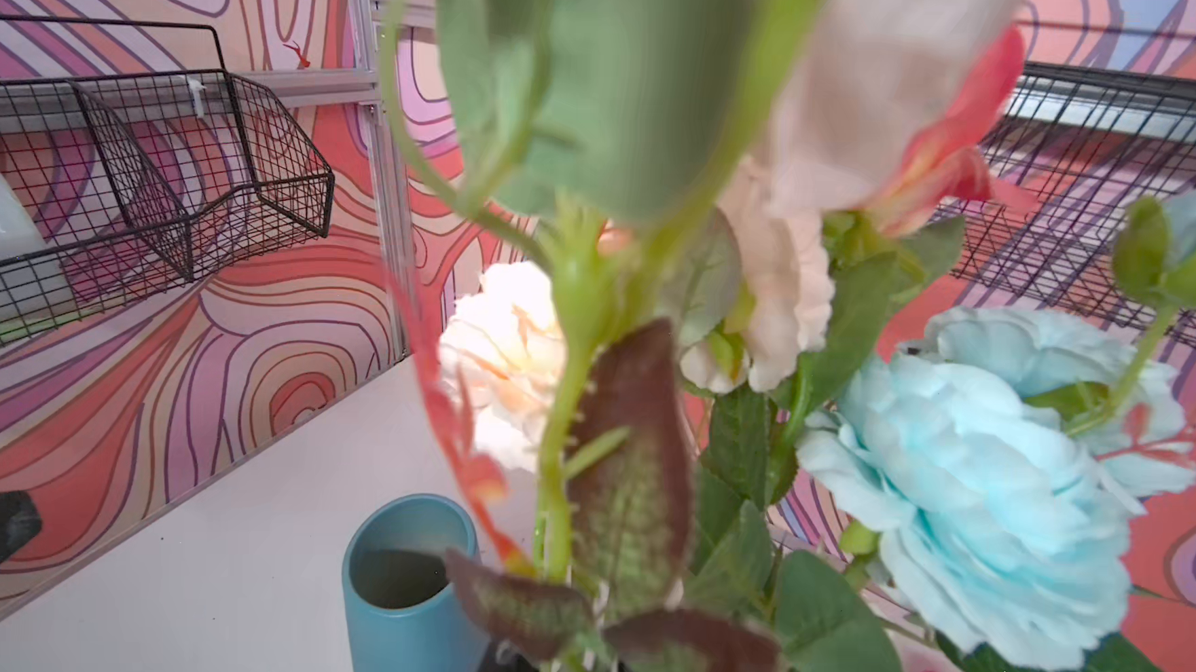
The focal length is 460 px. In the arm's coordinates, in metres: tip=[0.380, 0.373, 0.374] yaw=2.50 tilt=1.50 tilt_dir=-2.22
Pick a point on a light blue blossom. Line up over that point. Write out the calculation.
Light blue blossom: at (953, 469)
Going straight down, the gripper lands at: (566, 591)
Error right in the image ≈ 0.086 m
Error up in the image ≈ 0.018 m
Image right, in the arm's axes = (cos(yaw), sin(yaw)) = (cos(2.50), sin(2.50)) = (-0.801, 0.598)
Image up, in the arm's axes = (-sin(yaw), cos(yaw)) = (-0.598, -0.801)
Move = error right × image right + error up × image up = 0.086 × (-0.801, 0.598) + 0.018 × (-0.598, -0.801) = (-0.080, 0.037) m
Goal = tip + move = (0.380, 0.373) + (-0.080, 0.037) = (0.300, 0.410) m
Distance to move = √((-0.080)² + 0.037²) = 0.088 m
Lined up before the move (within 0.02 m)? 0.088 ≥ 0.02, so no
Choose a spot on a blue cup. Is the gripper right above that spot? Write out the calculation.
Blue cup: at (418, 647)
Going straight down, the gripper lands at: (566, 591)
Error right in the image ≈ -0.064 m
Error up in the image ≈ 0.069 m (as if seen from straight overhead; perspective puts the point's pixel below the landing spot)
Image right, in the arm's axes = (cos(yaw), sin(yaw)) = (cos(2.50), sin(2.50)) = (-0.801, 0.598)
Image up, in the arm's axes = (-sin(yaw), cos(yaw)) = (-0.598, -0.801)
Move = error right × image right + error up × image up = -0.064 × (-0.801, 0.598) + 0.069 × (-0.598, -0.801) = (0.010, -0.094) m
Goal = tip + move = (0.380, 0.373) + (0.010, -0.094) = (0.390, 0.279) m
Distance to move = √(0.010² + (-0.094)²) = 0.095 m
Lined up (within 0.02 m)? 0.095 ≥ 0.02, so no
